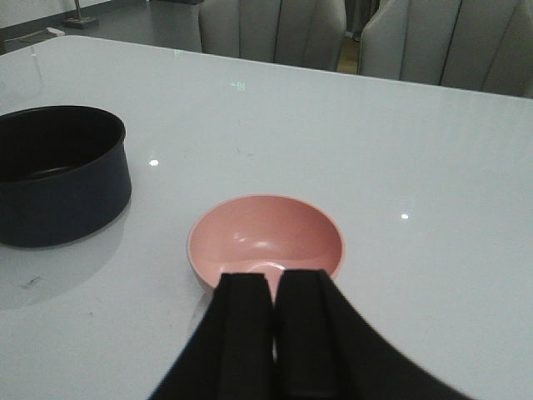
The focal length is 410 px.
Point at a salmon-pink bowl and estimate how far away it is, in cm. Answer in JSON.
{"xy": [261, 233], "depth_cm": 40.9}
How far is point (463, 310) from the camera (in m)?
0.365
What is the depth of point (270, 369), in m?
0.079
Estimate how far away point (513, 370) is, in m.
0.319
